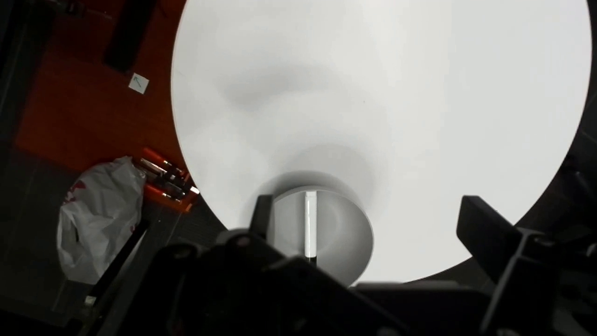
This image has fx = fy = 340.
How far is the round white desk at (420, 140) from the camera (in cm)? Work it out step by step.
Real span ≈ 59.8 cm
Edge pixels: (178, 140), (572, 140)
Span in pixels = 572 − 178 = 394 px
Depth = focal length × real span / span in pixels = 340 × 59.8 / 394 = 51.6 cm
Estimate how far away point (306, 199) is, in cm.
47.1
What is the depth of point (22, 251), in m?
1.236
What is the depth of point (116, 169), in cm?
111.8
